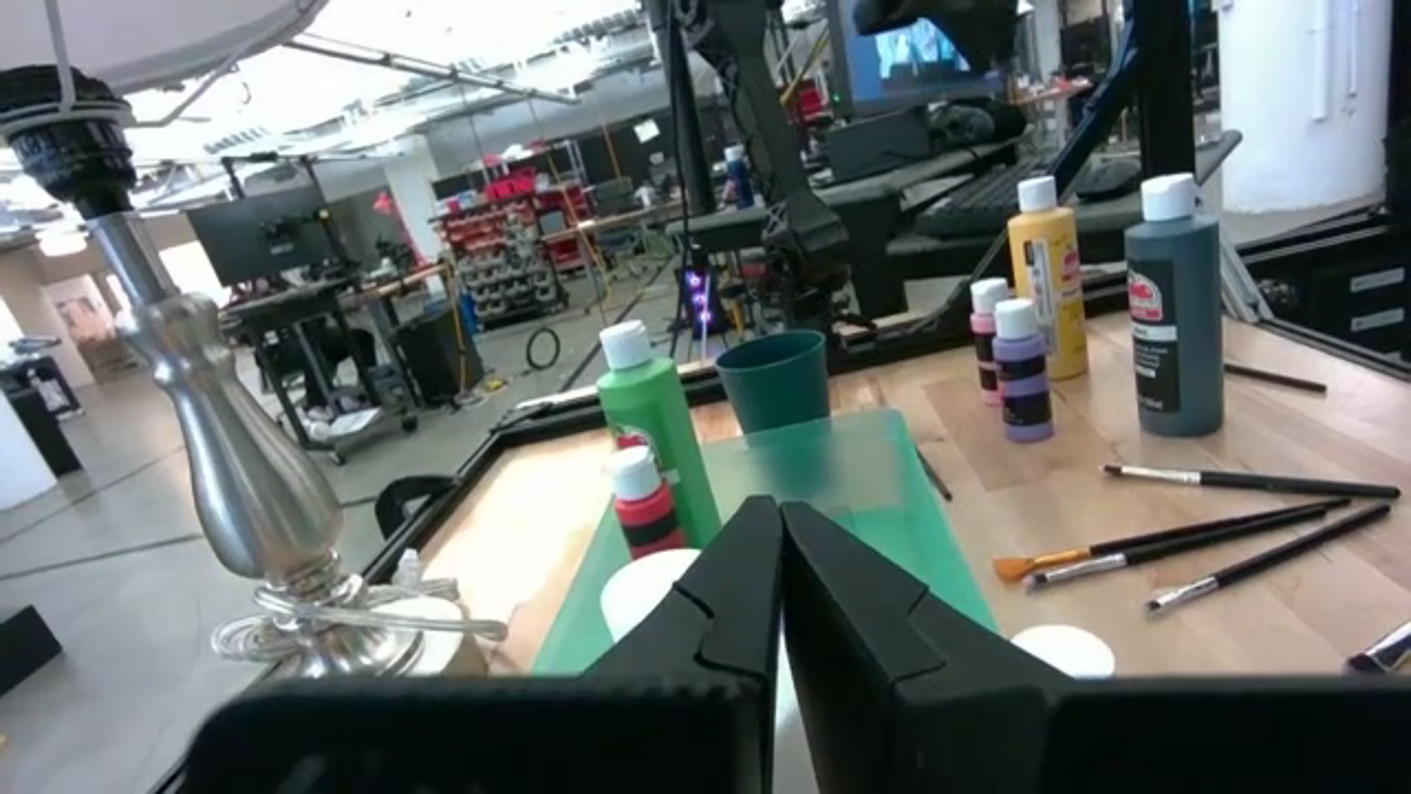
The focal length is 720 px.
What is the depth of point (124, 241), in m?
0.304
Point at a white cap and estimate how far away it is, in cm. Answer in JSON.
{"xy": [1169, 190], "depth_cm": 43.3}
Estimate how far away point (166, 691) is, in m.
1.891
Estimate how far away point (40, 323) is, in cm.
425.3
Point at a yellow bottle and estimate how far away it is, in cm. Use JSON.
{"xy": [1046, 223], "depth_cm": 54.2}
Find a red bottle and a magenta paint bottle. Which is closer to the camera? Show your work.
Red bottle: pixel (644, 508), depth: about 40.5 cm
Magenta paint bottle: pixel (1021, 349), depth: about 48.6 cm
Comparison: 40.5 < 48.6
Closer to the camera: red bottle
